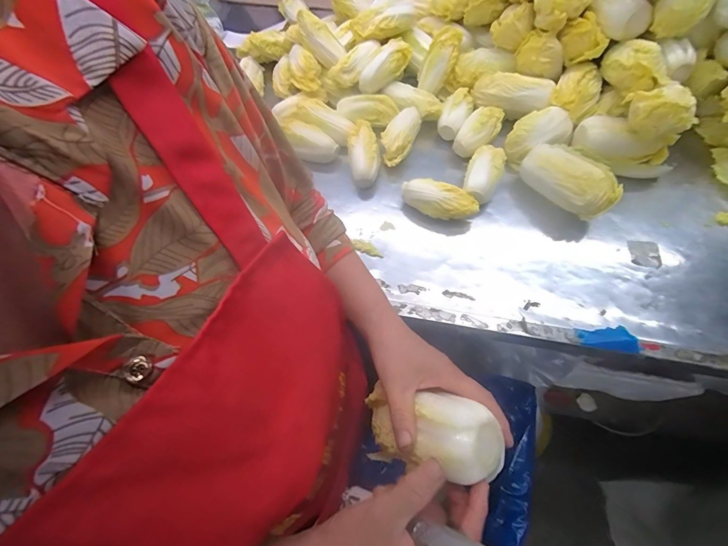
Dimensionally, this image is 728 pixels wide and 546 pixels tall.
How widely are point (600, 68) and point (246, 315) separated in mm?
711

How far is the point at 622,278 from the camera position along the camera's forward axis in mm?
517

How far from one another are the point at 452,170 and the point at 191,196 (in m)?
0.518

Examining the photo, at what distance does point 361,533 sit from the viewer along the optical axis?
9.82 inches

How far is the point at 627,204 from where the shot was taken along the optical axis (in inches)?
22.31

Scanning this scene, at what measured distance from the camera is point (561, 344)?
0.451 m

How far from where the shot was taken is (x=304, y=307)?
9.89 inches

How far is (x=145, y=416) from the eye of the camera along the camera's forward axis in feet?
0.549

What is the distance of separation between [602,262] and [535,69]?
0.346 meters

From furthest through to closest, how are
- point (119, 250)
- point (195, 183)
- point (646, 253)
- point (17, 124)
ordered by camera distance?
point (646, 253) > point (195, 183) > point (119, 250) > point (17, 124)

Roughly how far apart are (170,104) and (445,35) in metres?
0.624

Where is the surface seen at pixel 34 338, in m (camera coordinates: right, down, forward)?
(-0.134, 0.027, 0.144)

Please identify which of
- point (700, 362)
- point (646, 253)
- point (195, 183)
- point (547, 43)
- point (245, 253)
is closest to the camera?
point (195, 183)

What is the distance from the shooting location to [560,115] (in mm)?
595

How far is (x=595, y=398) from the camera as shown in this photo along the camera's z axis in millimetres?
967

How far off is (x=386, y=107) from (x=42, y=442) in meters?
0.631

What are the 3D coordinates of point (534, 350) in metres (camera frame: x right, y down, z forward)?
(0.401, 0.182, 0.835)

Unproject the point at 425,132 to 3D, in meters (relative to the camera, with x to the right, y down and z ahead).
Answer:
(0.115, -0.262, 0.663)

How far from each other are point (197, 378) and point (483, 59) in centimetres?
70.1

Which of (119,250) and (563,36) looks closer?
(119,250)

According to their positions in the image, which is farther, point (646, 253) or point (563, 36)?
point (563, 36)

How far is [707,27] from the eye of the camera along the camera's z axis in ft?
1.765
